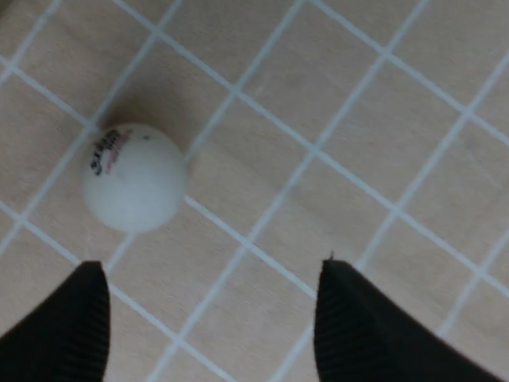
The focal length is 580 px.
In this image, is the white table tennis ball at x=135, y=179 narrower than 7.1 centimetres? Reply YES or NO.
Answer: YES
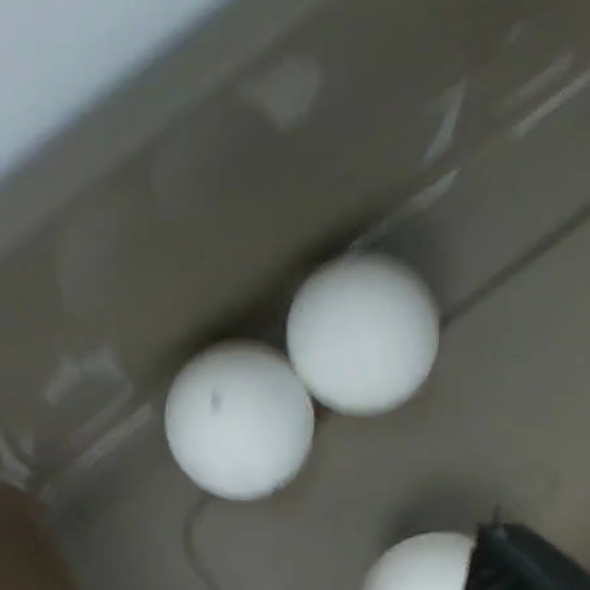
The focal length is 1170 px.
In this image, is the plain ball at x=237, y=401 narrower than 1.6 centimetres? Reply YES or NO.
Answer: NO
